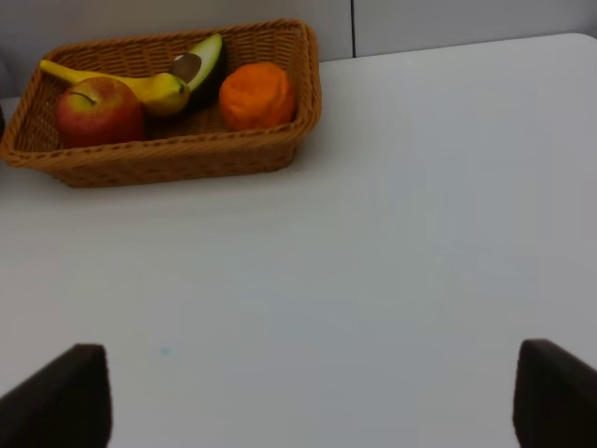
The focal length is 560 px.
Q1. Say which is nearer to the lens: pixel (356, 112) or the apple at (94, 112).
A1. apple at (94, 112)

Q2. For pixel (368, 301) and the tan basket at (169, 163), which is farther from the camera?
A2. tan basket at (169, 163)

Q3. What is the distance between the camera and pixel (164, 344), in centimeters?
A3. 43

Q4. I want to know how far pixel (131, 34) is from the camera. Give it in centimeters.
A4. 62

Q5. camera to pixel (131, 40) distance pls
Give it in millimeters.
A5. 603

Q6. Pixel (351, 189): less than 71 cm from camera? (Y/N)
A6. Y

